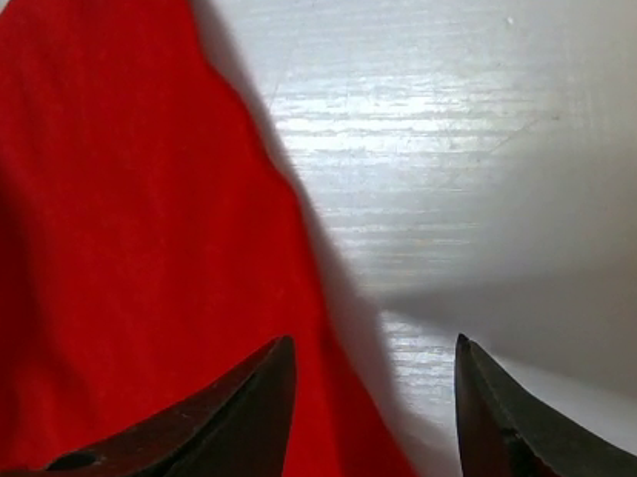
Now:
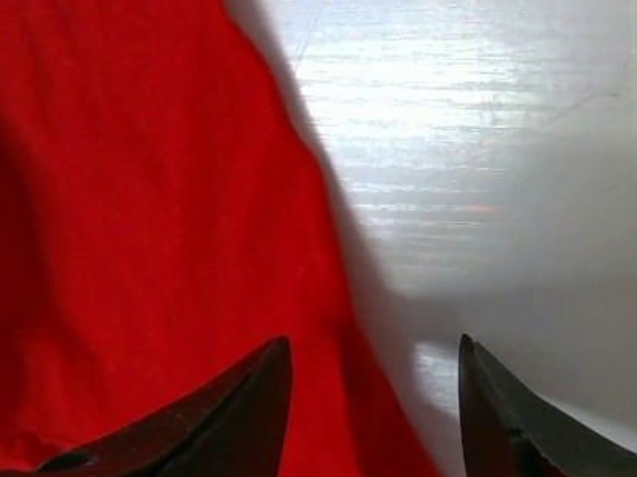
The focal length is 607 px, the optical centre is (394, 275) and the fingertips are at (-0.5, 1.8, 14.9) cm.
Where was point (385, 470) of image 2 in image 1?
[366, 476]
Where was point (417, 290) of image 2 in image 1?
[390, 305]
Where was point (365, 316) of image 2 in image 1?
[343, 332]
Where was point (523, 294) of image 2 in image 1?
[487, 303]
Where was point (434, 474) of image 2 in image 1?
out of view
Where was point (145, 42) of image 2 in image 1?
[129, 86]
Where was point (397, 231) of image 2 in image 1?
[369, 251]
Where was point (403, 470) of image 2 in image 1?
[384, 475]
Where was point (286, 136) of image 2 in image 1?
[264, 167]
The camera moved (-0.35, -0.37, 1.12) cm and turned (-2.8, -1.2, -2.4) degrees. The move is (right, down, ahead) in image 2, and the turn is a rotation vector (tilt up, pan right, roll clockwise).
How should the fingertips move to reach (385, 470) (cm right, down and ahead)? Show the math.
In image 1: (366, 476)
Lens distortion: small
With the camera's turn undone = (366, 476) rotated by (2.8, 1.2, 2.4) degrees = (371, 442)
Parallax in y = 442 − 470 = -28 px
Pixels from centre = 442 − 275 = 167 px
Depth = (focal length × move down − pixels from centre × move ahead) ÷ parallax = (607 × (-0.37) − 167 × 1.12) ÷ (-28) = (-224.59 − 187.04) ÷ (-28) = -411.63 ÷ (-28) = 14.7 cm
Right of the camera = (x − centre x) × depth ÷ focal length = (385 − 394) × 14.7 ÷ 607 = -0.2 cm
Down from the camera = (y − centre y) × depth ÷ focal length = (470 − 275) × 14.7 ÷ 607 = 4.7 cm
Offset = (right, down, depth) − fingertips = (-0.2, 4.7, 14.7) − (-0.5, 1.8, 14.9) = (0.3, 2.9, -0.2) cm
Is that point where the fingertips would close? maybe
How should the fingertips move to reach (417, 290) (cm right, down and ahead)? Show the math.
In image 1: (390, 305)
Lens distortion: small
With the camera's turn undone = (390, 305) rotated by (2.8, 1.2, 2.4) degrees = (402, 275)
Parallax in x = 402 − 417 = -15 px
Pixels from centre = 402 − 394 = 8 px
Depth = (focal length × move right − pixels from centre × move ahead) ÷ parallax = (607 × (-0.35) − 8 × 1.12) ÷ (-15) = (-212.45 − 8.96) ÷ (-15) = -221.41 ÷ (-15) = 14.8 cm
Right of the camera = (x − centre x) × depth ÷ focal length = (417 − 394) × 14.8 ÷ 607 = 0.6 cm
Down from the camera = (y − centre y) × depth ÷ focal length = (290 − 275) × 14.8 ÷ 607 = 0.4 cm
Offset = (right, down, depth) − fingertips = (0.6, 0.4, 14.8) − (-0.5, 1.8, 14.9) = (1.1, -1.4, -0.1) cm
Is that point where the fingertips would close? maybe
